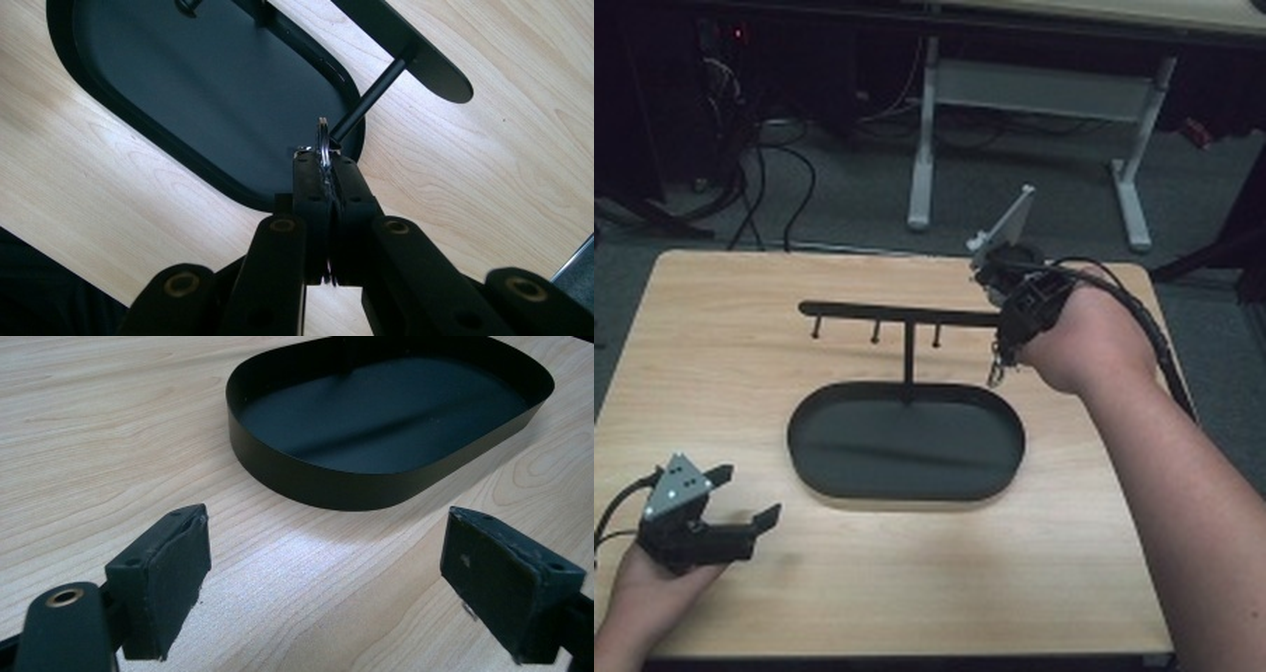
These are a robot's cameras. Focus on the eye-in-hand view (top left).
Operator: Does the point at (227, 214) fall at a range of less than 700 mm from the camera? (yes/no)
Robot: Yes.
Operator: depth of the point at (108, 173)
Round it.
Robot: 30 cm.
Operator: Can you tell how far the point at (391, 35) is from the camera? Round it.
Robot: 12 cm.
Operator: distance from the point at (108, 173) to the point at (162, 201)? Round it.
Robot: 6 cm.
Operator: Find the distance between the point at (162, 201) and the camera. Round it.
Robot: 30 cm.
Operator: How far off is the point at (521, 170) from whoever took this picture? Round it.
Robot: 31 cm.
